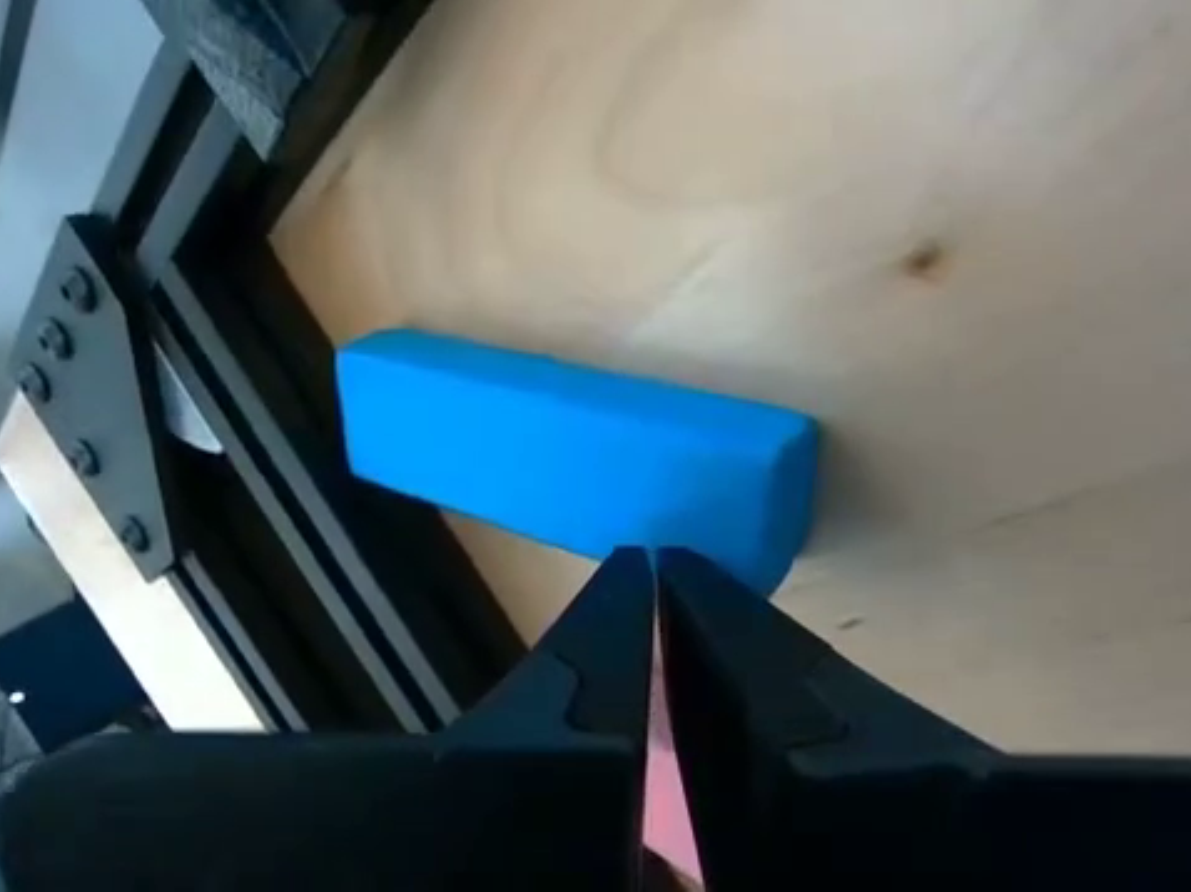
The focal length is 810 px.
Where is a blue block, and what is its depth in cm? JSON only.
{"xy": [606, 459], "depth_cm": 11.2}
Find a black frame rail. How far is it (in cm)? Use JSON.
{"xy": [317, 569], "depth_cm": 15.4}
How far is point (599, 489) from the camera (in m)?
0.114
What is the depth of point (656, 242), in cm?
10.9
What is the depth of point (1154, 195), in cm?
7.7
